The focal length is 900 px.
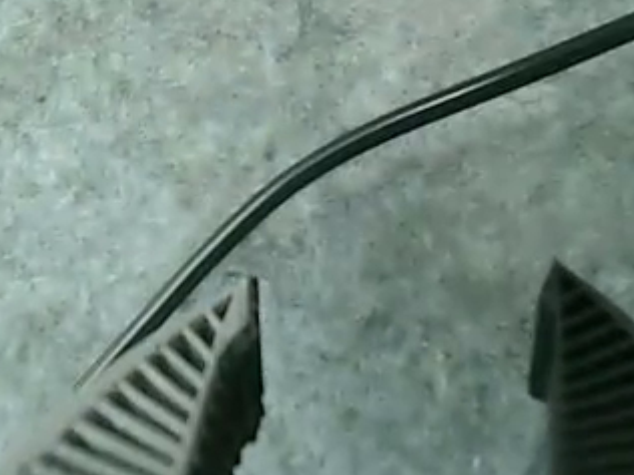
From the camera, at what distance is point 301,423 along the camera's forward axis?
0.549 ft

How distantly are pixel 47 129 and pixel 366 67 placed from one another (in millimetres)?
75

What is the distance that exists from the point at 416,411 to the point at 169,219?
0.07m

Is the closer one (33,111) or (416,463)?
(416,463)

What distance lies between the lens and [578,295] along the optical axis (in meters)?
0.12

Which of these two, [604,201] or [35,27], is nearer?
[604,201]

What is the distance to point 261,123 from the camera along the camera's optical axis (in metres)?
0.19

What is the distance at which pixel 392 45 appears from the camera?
0.592ft

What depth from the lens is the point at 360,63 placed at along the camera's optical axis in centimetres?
18.2

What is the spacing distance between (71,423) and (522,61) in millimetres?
105

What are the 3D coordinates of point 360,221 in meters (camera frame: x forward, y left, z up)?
(0.173, -0.008, 0.003)

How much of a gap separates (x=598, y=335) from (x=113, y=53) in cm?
13.5

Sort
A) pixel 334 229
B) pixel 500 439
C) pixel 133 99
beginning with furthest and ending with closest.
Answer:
pixel 133 99 → pixel 334 229 → pixel 500 439

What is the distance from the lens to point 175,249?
7.32 inches

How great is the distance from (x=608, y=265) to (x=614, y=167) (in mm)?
18

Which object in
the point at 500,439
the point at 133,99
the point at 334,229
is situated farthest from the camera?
the point at 133,99

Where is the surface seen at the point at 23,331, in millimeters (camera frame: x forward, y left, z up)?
(194, 61, -19)

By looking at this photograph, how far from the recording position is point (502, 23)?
173mm

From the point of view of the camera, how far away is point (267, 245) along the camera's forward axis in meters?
0.18

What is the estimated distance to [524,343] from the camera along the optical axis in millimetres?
156

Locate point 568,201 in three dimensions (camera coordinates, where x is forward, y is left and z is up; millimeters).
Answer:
(160, -45, 6)
